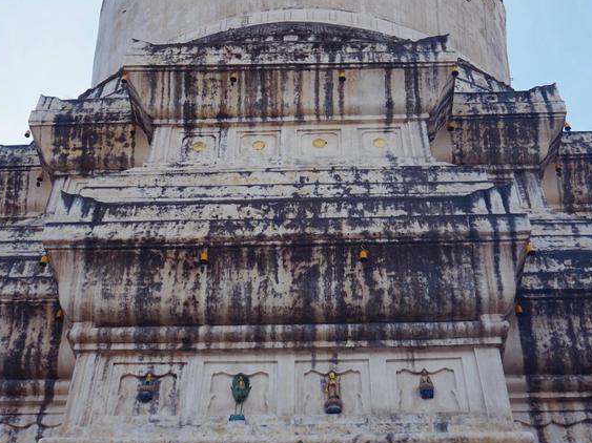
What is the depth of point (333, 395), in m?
9.438
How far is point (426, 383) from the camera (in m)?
9.453
